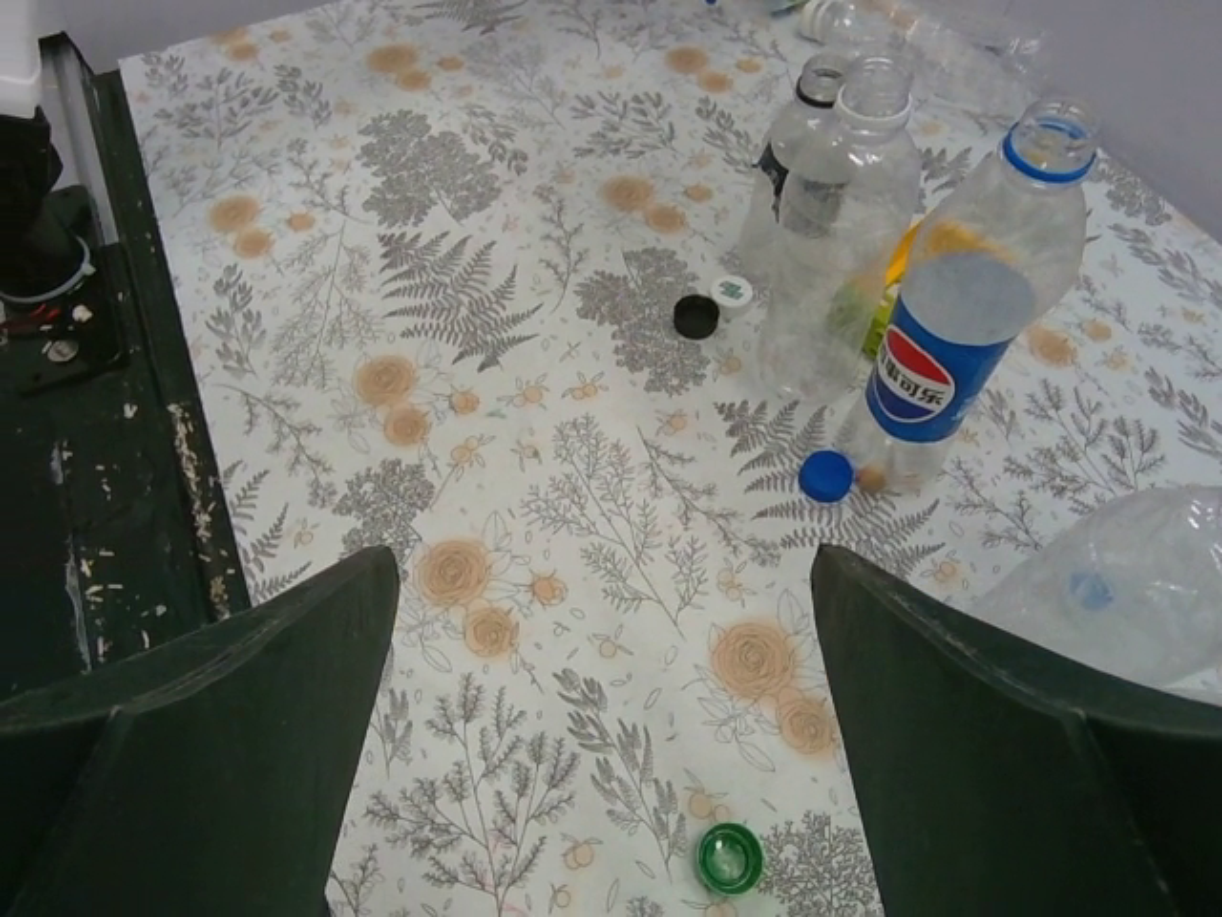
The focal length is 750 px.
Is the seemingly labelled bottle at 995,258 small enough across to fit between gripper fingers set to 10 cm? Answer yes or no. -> yes
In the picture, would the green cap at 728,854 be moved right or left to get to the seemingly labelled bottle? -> right
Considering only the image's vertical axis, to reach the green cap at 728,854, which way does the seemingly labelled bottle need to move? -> down
